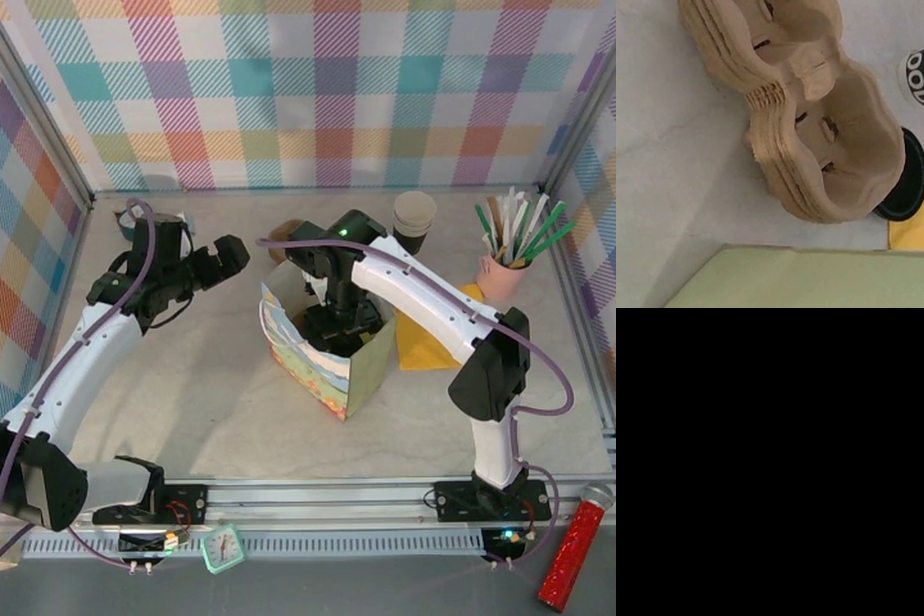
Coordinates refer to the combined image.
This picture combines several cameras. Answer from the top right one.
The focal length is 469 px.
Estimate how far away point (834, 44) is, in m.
0.343
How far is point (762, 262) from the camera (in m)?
0.304
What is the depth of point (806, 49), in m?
0.325
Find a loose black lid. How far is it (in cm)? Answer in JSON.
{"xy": [911, 178], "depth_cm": 45.5}
